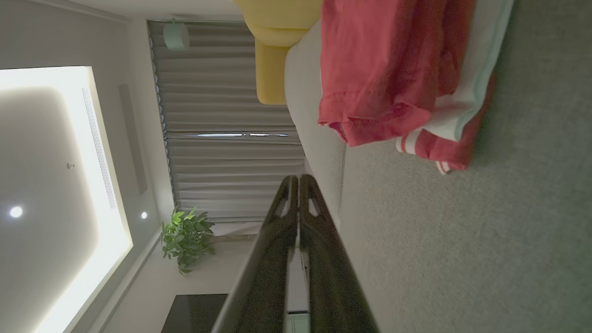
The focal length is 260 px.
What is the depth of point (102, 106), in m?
2.85
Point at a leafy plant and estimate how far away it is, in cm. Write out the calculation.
Location: (187, 233)
Edges: (164, 256), (209, 221)
Apparent size = sqrt((209 - 164)^2 + (256 - 221)^2) = 57 px
Physical size ≈ 69.5 cm
Depth = focal length * physical size / apparent size = 260 * 69.5 / 57 = 317.0 cm
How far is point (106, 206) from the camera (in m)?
2.78
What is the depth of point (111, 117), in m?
3.01
